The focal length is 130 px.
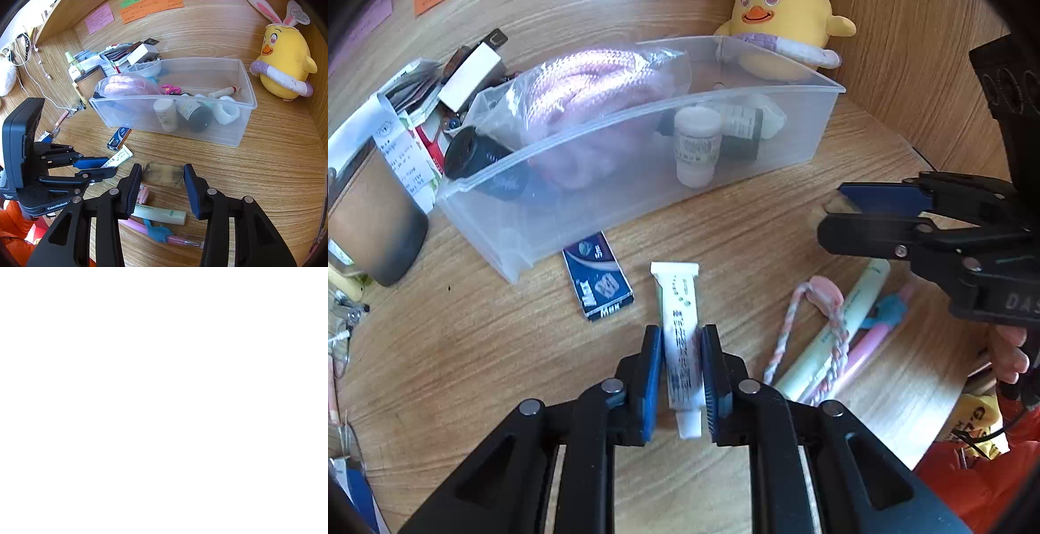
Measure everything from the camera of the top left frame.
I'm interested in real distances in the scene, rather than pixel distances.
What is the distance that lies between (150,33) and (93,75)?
21.9cm

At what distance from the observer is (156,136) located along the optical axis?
206 mm

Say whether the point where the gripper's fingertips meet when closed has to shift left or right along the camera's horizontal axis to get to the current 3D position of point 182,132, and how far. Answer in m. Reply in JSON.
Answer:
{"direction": "right", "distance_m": 0.028}

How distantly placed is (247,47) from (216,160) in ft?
1.074

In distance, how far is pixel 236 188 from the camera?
11.9cm

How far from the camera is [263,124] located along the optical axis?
0.159 m

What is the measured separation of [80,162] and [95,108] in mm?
113

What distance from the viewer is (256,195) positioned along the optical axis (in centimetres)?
10.3

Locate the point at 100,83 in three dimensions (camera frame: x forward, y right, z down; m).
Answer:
(0.169, -0.095, -0.082)

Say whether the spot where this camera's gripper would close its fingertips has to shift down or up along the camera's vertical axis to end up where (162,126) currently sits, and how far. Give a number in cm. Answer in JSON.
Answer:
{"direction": "up", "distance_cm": 5.1}

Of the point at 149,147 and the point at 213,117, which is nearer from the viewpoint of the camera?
the point at 213,117

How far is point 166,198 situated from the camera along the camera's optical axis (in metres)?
0.136

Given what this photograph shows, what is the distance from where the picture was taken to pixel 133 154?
0.634 feet

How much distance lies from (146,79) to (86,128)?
227mm

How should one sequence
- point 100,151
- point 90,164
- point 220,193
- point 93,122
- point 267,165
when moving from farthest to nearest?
point 93,122 > point 100,151 > point 90,164 > point 267,165 > point 220,193

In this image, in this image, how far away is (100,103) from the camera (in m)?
0.197

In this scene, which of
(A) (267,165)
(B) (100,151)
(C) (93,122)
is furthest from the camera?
(C) (93,122)

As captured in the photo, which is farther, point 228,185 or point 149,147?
point 149,147

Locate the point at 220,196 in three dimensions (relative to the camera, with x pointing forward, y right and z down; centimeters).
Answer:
(6.8, 3.8, 3.9)

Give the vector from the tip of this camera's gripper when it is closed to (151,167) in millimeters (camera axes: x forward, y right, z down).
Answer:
(-10, -11, -7)

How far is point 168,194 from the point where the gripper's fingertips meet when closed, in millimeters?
34

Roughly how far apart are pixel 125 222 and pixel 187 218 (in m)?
0.071

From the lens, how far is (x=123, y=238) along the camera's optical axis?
0.110 metres

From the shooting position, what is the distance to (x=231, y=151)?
151mm

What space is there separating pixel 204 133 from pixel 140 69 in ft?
0.789

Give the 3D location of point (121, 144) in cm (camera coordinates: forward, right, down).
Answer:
(21.3, -6.9, 1.4)
